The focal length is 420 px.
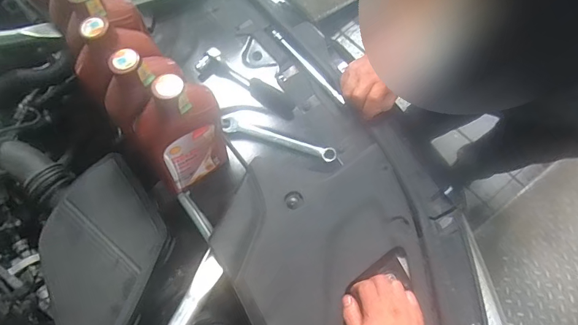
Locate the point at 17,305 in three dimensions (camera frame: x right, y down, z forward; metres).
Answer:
(-0.416, 0.220, 0.644)

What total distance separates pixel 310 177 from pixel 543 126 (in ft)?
1.783

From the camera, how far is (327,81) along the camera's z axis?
2.543 ft

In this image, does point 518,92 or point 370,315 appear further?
point 518,92

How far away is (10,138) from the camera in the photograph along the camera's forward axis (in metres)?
0.787

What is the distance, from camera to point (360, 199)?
68.2cm

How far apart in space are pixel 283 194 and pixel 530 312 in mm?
1030

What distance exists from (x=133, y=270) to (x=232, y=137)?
0.263 meters

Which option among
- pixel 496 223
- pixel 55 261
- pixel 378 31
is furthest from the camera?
pixel 496 223

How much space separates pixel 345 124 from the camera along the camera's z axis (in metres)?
0.746

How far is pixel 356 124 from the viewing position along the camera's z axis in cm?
74.2

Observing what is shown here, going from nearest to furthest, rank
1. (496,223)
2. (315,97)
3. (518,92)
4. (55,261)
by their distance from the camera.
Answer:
1. (55,261)
2. (315,97)
3. (518,92)
4. (496,223)

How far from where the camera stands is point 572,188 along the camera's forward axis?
147.2 centimetres

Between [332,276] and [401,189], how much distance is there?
184 millimetres

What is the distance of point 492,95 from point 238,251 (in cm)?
69.3

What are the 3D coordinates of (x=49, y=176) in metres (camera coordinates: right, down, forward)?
(-0.430, 0.026, 0.753)

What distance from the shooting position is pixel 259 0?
879 mm

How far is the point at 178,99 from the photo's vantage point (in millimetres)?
512

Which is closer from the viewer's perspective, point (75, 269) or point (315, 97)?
point (75, 269)

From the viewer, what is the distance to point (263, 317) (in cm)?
59.9

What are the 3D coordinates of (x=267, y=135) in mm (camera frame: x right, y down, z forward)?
(-36, -46, 715)

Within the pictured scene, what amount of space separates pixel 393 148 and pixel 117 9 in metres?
0.490

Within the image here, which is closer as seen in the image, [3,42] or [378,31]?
[3,42]
